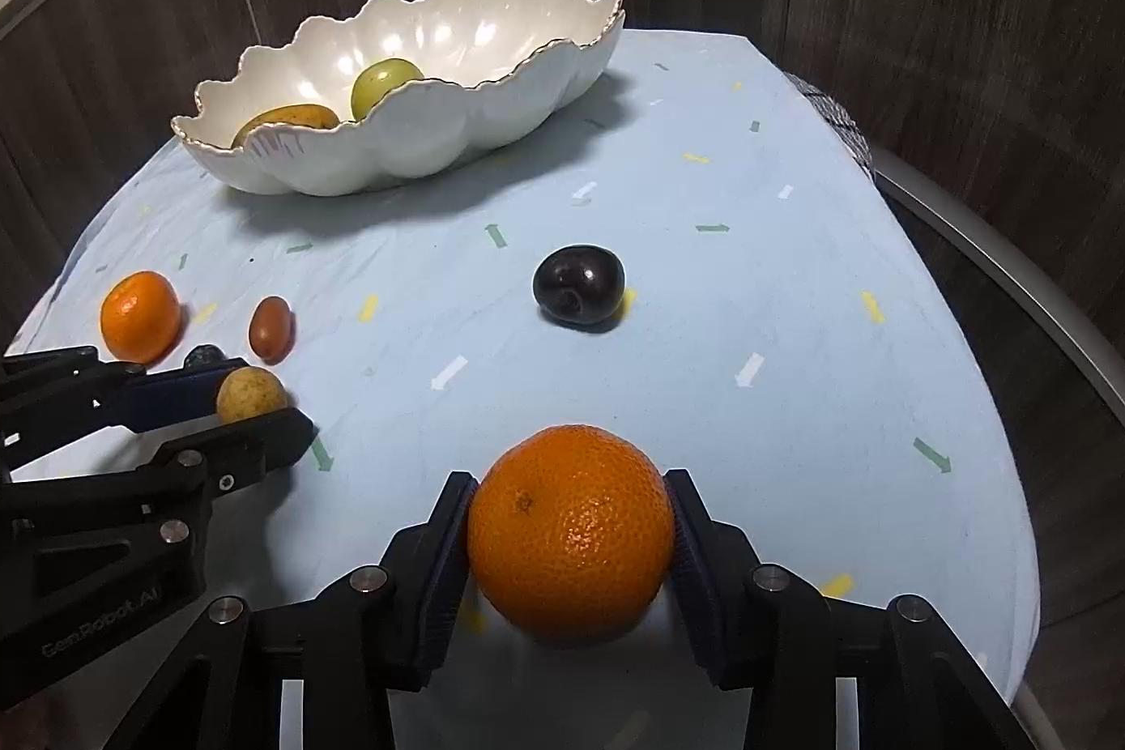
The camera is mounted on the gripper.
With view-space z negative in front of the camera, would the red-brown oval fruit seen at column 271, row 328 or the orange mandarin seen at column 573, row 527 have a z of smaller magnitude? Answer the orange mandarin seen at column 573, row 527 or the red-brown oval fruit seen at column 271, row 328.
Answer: the orange mandarin
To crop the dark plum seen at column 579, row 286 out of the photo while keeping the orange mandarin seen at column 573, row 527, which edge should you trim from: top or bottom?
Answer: top
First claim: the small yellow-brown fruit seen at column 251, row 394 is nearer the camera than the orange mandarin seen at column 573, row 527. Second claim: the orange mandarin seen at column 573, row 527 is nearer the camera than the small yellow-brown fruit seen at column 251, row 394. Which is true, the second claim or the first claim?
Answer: the second claim
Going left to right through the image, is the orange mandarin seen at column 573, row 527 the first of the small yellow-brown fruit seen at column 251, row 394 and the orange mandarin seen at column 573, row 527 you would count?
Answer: no
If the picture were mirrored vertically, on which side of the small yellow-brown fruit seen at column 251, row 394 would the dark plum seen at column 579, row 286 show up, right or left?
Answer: right
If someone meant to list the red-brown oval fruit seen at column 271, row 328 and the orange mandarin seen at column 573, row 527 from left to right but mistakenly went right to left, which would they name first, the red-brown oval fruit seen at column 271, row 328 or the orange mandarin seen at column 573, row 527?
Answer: the orange mandarin
